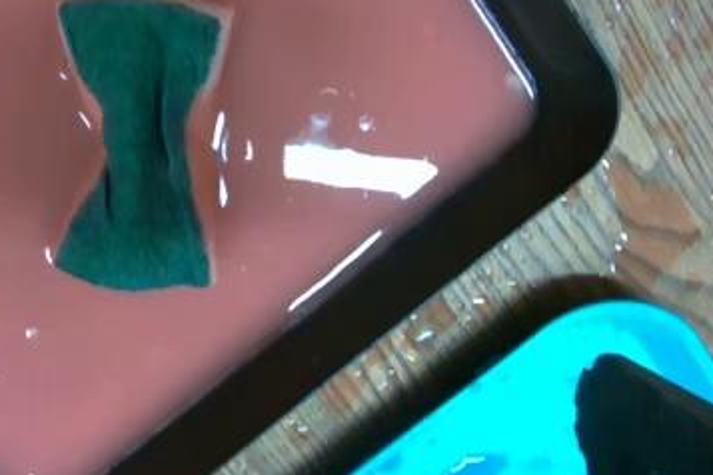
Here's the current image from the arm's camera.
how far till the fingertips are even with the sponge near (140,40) 4.3 inches
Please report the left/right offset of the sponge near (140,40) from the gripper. left 1.4 inches
